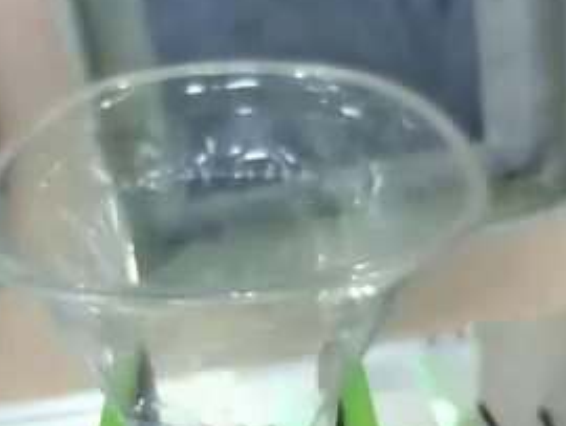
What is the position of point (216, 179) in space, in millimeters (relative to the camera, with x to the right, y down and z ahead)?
(-13, -6, 146)

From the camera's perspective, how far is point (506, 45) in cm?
48.0

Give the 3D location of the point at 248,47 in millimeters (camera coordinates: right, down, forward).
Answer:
(-20, -100, 457)

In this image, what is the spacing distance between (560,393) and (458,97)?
4.854ft

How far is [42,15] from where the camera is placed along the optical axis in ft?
1.424

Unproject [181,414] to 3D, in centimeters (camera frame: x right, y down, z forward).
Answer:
(-1.4, 2.8, 10.4)

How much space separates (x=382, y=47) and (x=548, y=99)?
0.114 meters

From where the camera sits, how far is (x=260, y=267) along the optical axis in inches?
5.75

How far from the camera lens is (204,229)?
0.145 m

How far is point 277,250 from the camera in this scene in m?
0.146

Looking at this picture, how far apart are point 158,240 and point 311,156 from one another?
0.108ft

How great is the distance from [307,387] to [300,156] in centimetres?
5.4

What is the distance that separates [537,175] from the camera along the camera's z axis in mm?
489

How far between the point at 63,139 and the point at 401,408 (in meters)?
0.609

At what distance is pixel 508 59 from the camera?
0.483m

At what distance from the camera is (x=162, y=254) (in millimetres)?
143

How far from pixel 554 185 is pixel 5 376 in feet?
1.301

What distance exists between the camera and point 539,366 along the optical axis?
1716 mm
